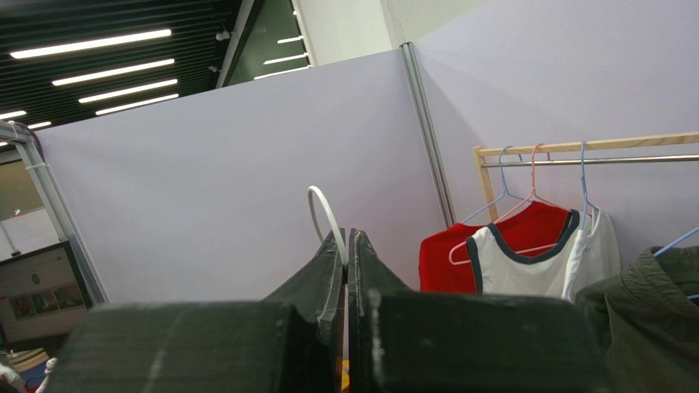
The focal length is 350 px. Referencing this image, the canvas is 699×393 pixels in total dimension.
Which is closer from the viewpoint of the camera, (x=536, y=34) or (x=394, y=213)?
(x=536, y=34)

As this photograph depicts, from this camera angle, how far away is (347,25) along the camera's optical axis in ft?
5.146

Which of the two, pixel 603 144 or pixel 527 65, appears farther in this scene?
pixel 527 65

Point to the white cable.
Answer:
(333,225)

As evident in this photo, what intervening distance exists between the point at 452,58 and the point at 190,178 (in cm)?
79.7

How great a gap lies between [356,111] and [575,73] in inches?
22.71

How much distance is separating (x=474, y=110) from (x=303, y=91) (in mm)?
492

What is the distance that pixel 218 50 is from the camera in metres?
3.617

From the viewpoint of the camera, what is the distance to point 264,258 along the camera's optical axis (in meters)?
1.006

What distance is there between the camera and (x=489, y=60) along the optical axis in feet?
2.952

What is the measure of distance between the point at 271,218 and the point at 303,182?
0.468ft

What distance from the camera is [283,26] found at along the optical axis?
312.9 centimetres

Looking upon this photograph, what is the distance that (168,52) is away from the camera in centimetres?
340.3

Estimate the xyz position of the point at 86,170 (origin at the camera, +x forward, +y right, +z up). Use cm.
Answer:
(85.0, -63.0, 6.1)

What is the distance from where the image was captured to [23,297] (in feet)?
3.104

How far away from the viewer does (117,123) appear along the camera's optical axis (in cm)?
86.7

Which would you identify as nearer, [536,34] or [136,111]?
[536,34]

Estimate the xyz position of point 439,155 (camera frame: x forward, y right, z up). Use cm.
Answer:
(117.6, 31.7, 13.3)
